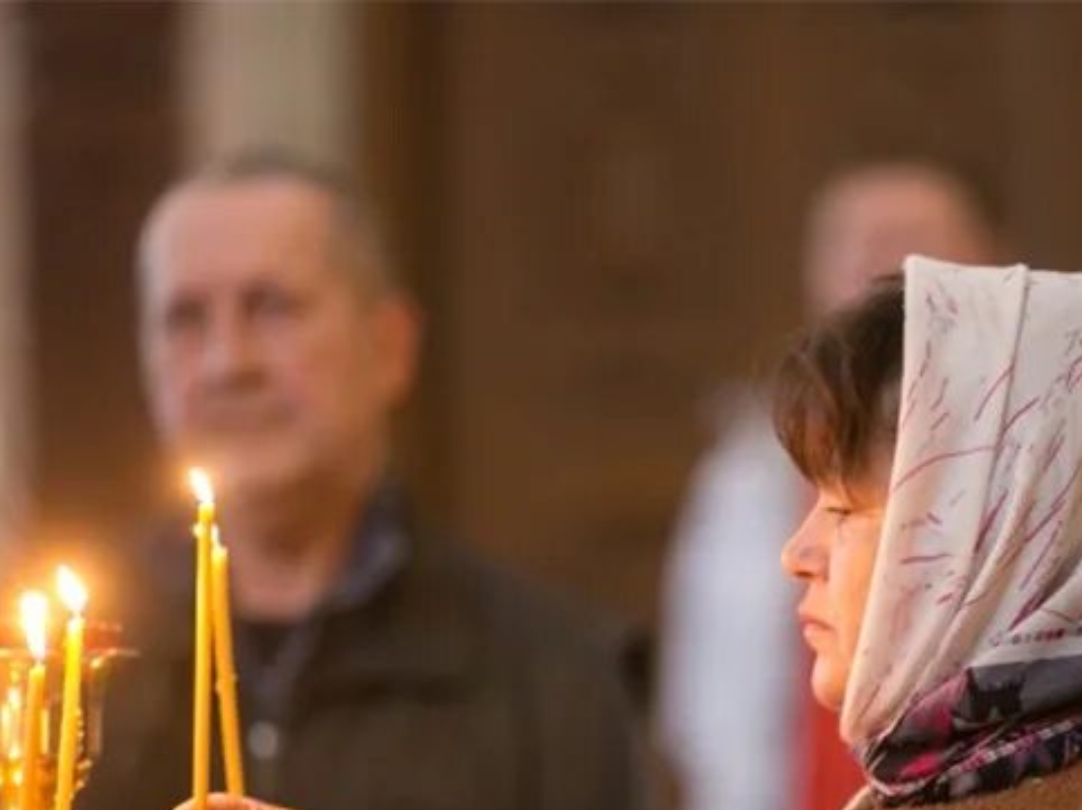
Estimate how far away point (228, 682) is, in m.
4.156
